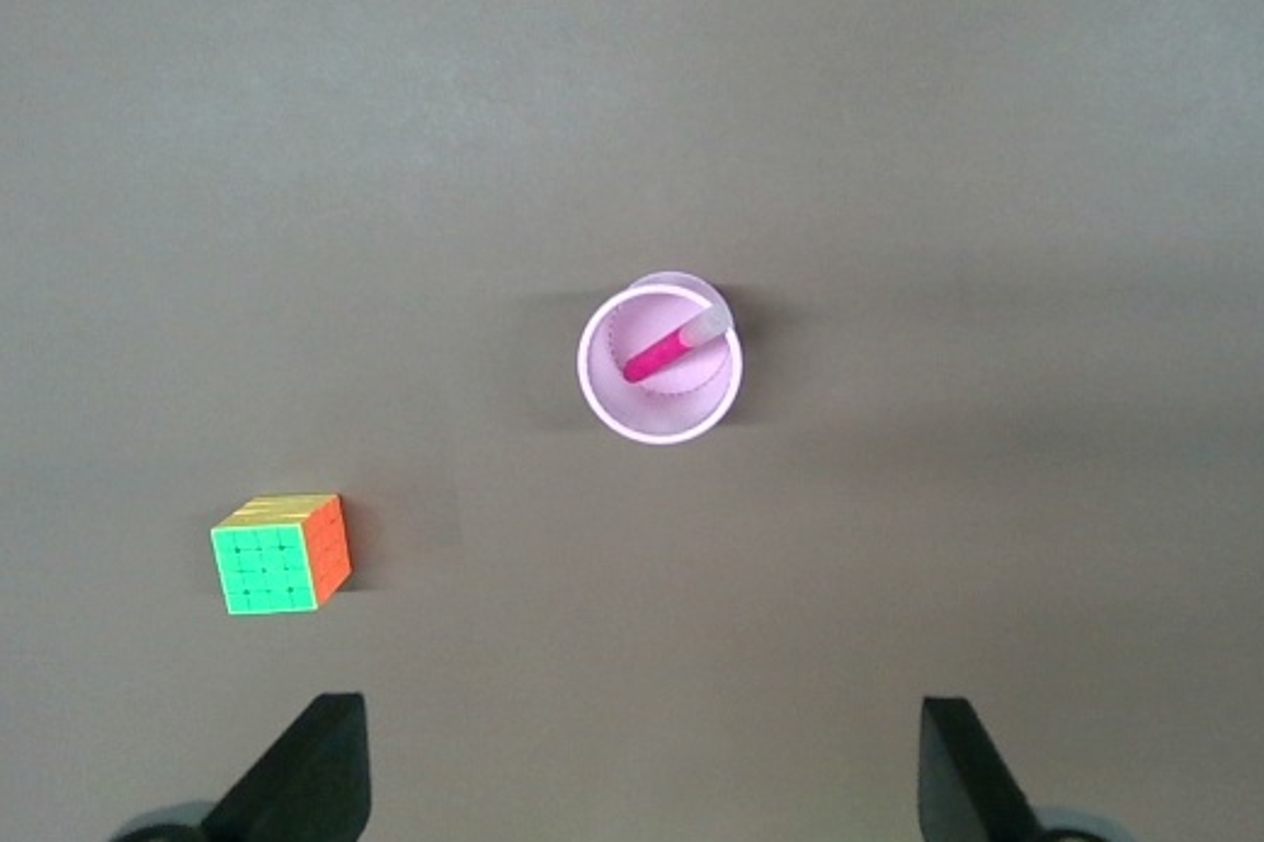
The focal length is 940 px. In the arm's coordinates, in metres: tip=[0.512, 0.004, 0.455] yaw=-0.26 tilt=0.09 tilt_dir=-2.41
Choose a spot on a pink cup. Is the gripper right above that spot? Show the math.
Pink cup: at (682, 401)
Going straight down, the gripper lands at: (718, 406)
Error right in the image ≈ -0.025 m
Error up in the image ≈ -0.008 m
Image right, in the arm's axes = (cos(yaw), sin(yaw)) = (cos(-0.26), sin(-0.26)) = (0.966, -0.257)
Image up, in the arm's axes = (-sin(yaw), cos(yaw)) = (0.257, 0.966)
Move = error right * image right + error up * image up = -0.025 * (0.966, -0.257) + (-0.008) * (0.257, 0.966) = (-0.026, -0.001) m
Goal = tip + move = (0.512, 0.004) + (-0.026, -0.001) = (0.486, 0.003) m
Length of the move = sqrt((-0.026)^2 + (-0.001)^2) = 0.026 m
Lined up (within 0.02 m)? 0.026 >= 0.02, so no
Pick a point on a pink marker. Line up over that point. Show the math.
Pink marker: at (714, 319)
Going straight down, the gripper lands at: (718, 406)
Error right in the image ≈ -0.001 m
Error up in the image ≈ 0.049 m
Image right, in the arm's axes = (cos(yaw), sin(yaw)) = (cos(-0.26), sin(-0.26)) = (0.966, -0.257)
Image up, in the arm's axes = (-sin(yaw), cos(yaw)) = (0.257, 0.966)
Move = error right * image right + error up * image up = -0.001 * (0.966, -0.257) + 0.049 * (0.257, 0.966) = (0.012, 0.048) m
Goal = tip + move = (0.512, 0.004) + (0.012, 0.048) = (0.524, 0.052) m
Length of the move = sqrt(0.012^2 + 0.048^2) = 0.049 m
Lined up already (within 0.02 m)? 0.049 >= 0.02, so no
